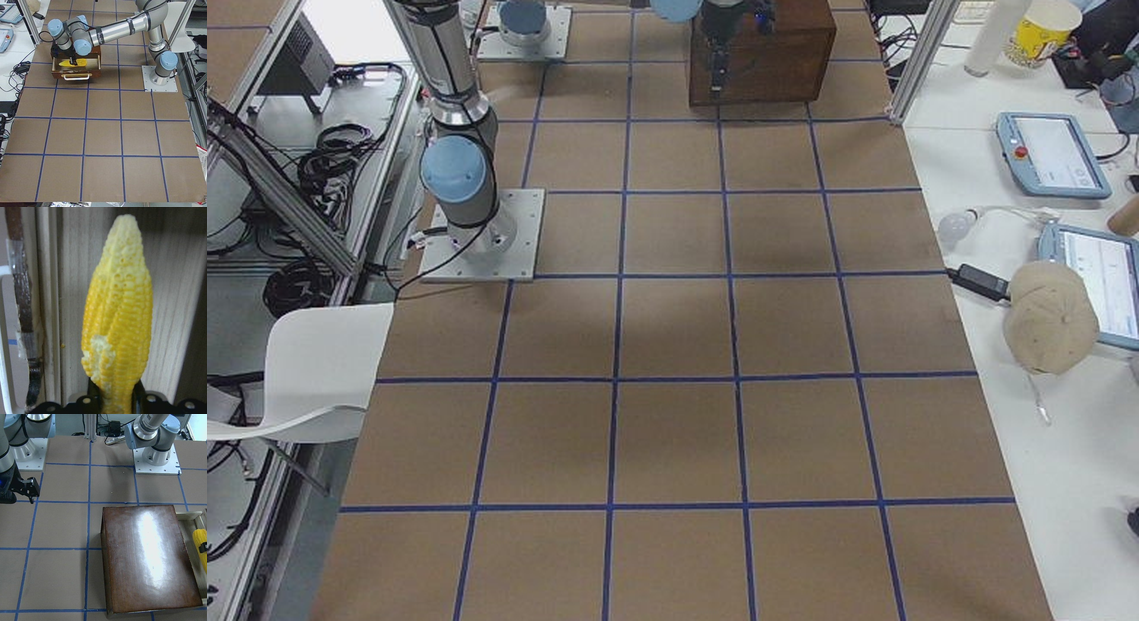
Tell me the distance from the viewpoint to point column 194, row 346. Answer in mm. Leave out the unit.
209

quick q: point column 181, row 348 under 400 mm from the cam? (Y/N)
Y

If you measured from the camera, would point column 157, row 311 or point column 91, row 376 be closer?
point column 91, row 376

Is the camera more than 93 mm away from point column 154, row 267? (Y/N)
Y

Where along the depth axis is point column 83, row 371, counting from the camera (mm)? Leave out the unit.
198

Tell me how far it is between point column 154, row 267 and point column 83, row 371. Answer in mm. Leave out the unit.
120

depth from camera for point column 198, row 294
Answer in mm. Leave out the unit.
190

